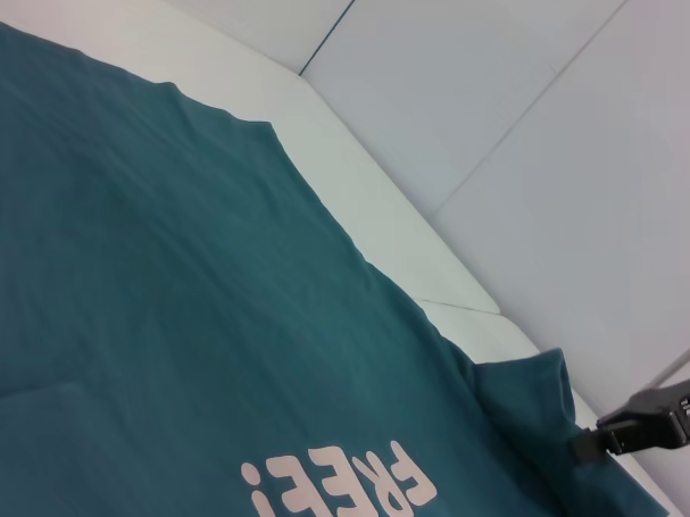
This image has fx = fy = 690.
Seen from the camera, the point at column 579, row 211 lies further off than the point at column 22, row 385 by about 595 mm.
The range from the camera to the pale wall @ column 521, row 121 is 965 mm.
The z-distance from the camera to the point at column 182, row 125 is 672 mm.
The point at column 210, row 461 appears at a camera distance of 358 mm.
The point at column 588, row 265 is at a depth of 899 mm.
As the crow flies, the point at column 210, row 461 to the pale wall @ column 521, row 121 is 743 mm.
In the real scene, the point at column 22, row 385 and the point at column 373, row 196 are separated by 689 mm, point to point.
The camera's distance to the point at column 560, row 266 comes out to 921 mm.
